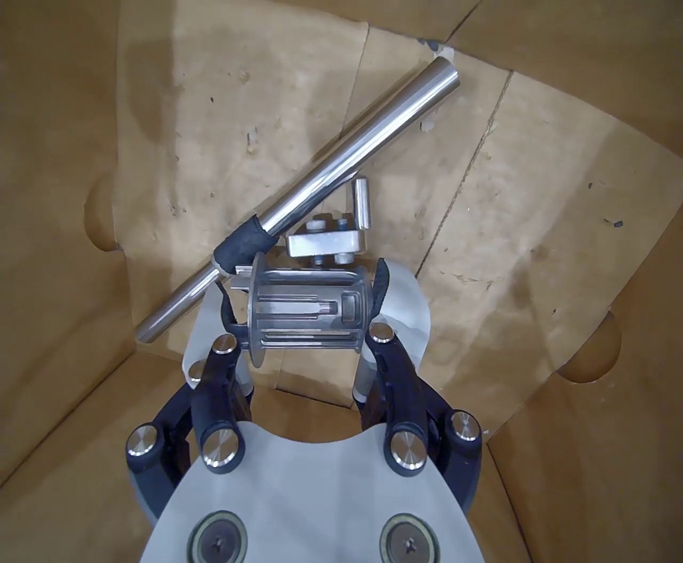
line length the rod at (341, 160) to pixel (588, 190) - 5.1 inches
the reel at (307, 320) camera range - 4.9 inches
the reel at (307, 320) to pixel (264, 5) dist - 5.6 inches
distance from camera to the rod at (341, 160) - 4.7 inches
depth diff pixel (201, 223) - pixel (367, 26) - 2.0 inches
